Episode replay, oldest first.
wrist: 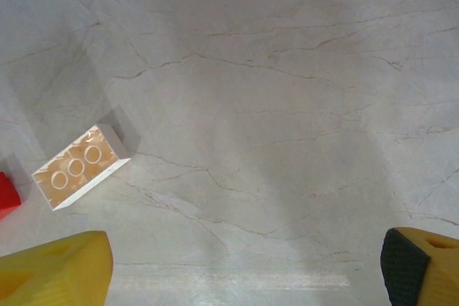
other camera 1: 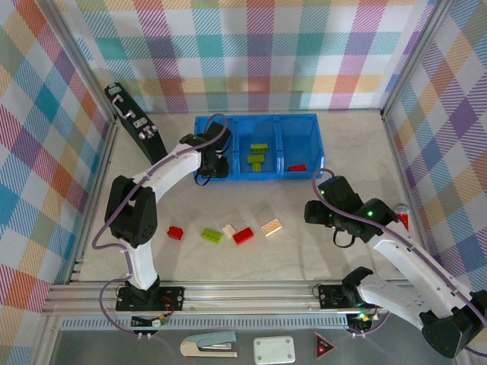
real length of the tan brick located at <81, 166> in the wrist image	3 inches
